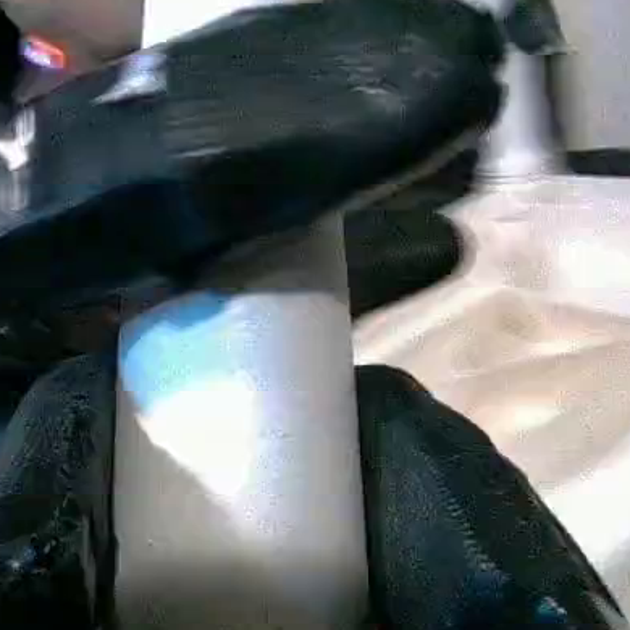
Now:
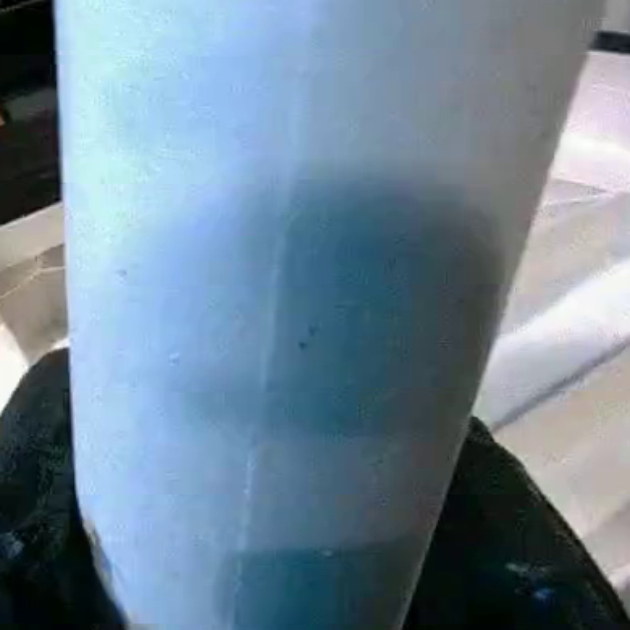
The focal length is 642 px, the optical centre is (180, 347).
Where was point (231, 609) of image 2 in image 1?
out of view
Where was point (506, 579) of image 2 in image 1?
on the gripper
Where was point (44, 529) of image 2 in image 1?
on the gripper
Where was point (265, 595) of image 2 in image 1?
out of view
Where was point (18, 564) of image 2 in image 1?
on the gripper
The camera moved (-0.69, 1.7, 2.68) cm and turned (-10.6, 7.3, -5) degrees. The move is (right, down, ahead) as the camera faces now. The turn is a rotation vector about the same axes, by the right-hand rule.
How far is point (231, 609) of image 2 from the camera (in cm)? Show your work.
Same point in image 1: out of view, so can't triangulate
Depth by eye ≈ 6.4 cm
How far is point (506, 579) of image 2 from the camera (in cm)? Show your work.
Same point in image 1: it moves with the camera, so can't triangulate
Depth by eye ≈ 6.4 cm
